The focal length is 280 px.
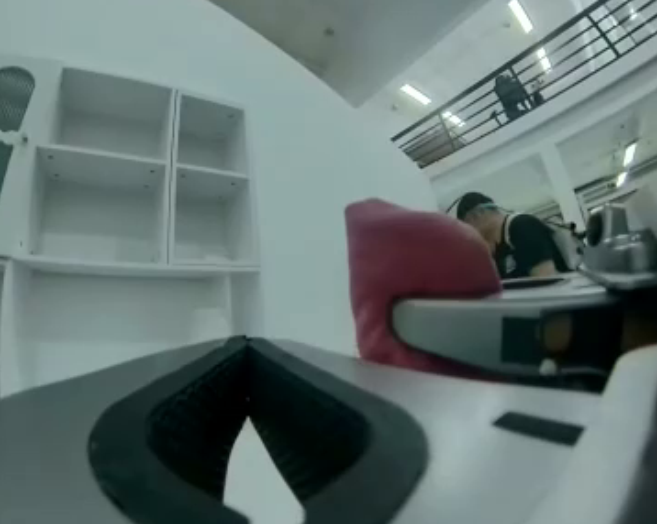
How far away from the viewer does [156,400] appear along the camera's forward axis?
0.06m

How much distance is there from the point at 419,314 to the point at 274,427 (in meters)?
0.08

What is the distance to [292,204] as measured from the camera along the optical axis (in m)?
1.28

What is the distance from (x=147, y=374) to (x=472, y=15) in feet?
19.58

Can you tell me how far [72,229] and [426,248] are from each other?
1.01 meters

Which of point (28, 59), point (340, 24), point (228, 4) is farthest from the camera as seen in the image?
point (340, 24)

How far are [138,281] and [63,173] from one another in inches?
17.85

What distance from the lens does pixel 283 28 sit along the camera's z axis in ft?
12.07

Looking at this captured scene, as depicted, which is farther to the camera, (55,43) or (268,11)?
(268,11)

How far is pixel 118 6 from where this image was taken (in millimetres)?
763

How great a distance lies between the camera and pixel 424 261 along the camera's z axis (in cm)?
13.9

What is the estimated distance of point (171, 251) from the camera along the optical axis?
26.32 inches

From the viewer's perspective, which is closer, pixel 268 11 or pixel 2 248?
pixel 2 248

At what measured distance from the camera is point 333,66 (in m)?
4.65

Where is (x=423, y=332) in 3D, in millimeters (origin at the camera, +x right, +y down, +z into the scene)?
(43, 32, 131)

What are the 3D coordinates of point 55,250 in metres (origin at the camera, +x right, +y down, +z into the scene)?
(-0.847, 0.007, 0.608)

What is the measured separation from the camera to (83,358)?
652mm
